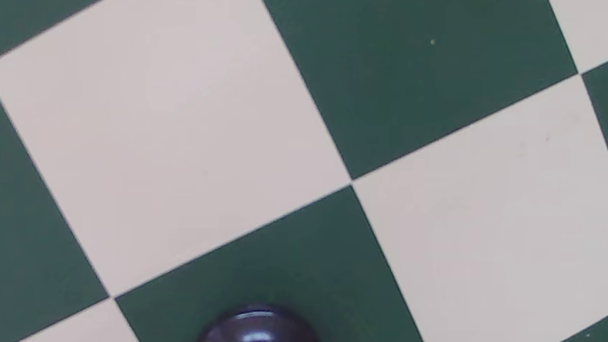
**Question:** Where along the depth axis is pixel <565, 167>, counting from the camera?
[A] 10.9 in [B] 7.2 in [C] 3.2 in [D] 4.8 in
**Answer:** [D]

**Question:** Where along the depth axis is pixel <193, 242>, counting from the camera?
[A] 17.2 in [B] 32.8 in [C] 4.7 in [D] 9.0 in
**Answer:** [C]

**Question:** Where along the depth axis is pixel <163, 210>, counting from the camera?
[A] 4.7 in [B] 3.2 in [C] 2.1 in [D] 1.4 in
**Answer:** [A]

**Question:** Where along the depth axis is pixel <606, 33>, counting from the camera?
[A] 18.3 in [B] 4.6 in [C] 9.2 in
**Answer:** [B]

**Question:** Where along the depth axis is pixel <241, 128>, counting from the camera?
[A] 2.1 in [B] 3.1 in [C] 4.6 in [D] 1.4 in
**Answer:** [C]

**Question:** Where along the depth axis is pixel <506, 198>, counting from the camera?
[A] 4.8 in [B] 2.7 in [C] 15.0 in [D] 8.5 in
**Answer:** [A]

